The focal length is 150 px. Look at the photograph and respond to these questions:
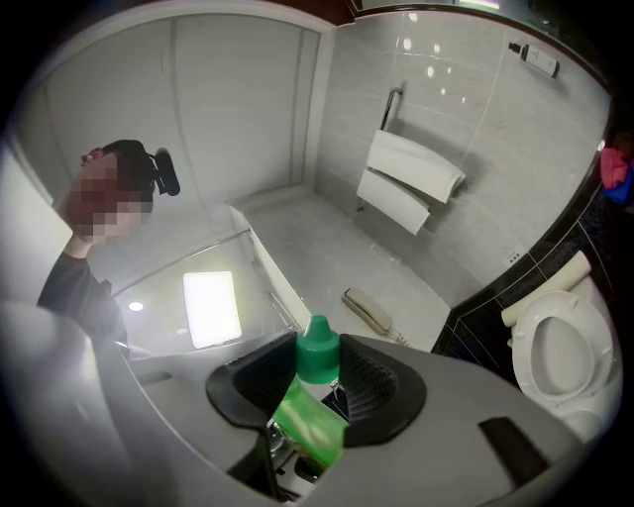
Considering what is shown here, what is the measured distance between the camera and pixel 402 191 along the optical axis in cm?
54.7

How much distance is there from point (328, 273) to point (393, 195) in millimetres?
452

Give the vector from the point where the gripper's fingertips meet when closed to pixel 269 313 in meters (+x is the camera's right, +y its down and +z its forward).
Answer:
(-0.352, 0.387, 0.934)

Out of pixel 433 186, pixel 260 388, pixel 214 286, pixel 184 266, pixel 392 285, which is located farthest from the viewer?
pixel 184 266

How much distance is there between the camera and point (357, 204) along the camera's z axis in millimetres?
829

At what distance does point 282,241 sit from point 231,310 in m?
0.514

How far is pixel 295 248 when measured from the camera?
0.754 m

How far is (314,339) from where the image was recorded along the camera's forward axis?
9.5cm

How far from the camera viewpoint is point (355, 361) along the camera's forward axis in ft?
0.249

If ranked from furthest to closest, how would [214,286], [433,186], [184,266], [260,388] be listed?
1. [184,266]
2. [214,286]
3. [433,186]
4. [260,388]

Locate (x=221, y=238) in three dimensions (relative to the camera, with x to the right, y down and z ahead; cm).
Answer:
(-72.5, -11.8, 100.5)

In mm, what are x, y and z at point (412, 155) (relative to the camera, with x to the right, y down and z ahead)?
(347, -362, 443)

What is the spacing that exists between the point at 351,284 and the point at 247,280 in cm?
93.0

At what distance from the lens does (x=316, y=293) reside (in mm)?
607

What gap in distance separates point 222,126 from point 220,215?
54.5 cm

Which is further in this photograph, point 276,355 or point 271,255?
point 271,255

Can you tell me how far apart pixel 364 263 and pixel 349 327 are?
13.01 inches

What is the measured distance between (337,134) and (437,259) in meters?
0.882

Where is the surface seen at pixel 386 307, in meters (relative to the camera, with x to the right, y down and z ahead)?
(0.294, 0.231, 0.595)

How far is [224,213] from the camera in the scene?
89.8cm

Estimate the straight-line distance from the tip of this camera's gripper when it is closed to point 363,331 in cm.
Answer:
51.2

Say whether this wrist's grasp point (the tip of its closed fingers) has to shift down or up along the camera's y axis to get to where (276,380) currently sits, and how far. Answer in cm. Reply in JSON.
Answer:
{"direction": "down", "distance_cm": 2.5}

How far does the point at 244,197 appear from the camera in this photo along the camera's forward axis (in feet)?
3.003

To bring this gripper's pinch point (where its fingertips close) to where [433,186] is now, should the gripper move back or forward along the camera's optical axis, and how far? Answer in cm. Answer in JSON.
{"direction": "forward", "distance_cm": 32.2}

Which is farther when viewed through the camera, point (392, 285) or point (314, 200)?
point (314, 200)

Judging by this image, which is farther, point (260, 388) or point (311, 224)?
point (311, 224)

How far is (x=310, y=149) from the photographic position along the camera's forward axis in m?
0.929
